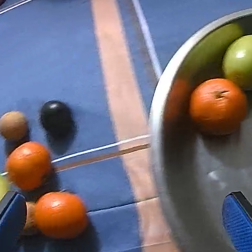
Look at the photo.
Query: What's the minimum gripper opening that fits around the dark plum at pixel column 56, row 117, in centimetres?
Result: 2.7 cm
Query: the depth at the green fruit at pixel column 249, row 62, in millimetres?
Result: 166 mm
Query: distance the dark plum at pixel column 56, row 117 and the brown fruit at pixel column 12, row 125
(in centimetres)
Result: 4.1 cm
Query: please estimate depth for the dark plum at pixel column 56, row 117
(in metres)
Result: 0.196 m
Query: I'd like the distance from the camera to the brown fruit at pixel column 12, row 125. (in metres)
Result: 0.203 m
